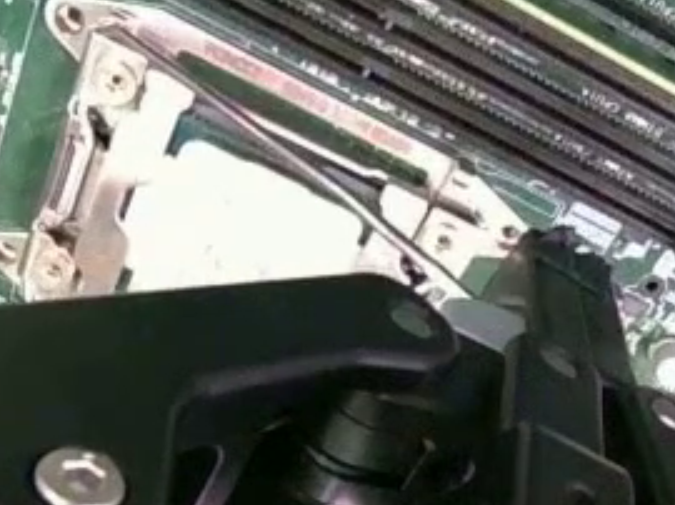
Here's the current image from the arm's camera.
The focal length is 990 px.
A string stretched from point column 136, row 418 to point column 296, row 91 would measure 12.3 cm.
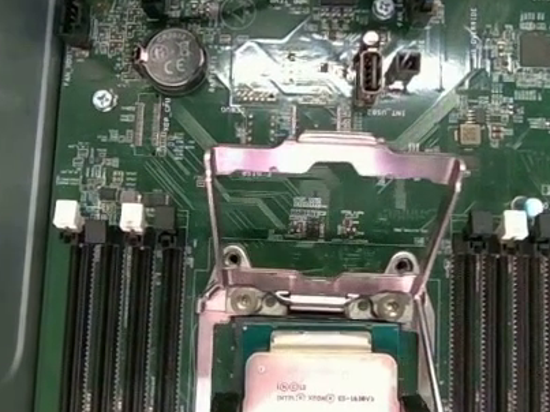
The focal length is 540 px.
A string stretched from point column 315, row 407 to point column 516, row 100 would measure 11.9 cm.
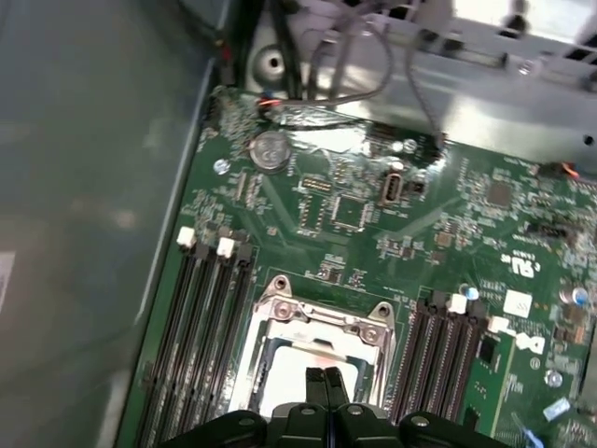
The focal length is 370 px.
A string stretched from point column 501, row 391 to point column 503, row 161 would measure 11.5 cm.
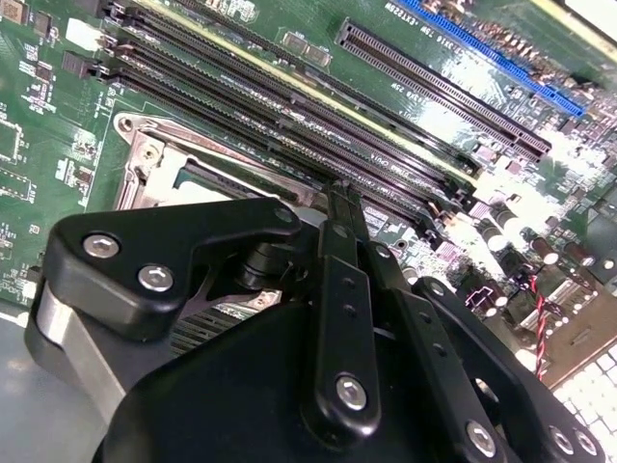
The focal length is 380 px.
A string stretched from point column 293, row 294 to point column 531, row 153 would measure 10.6 cm.
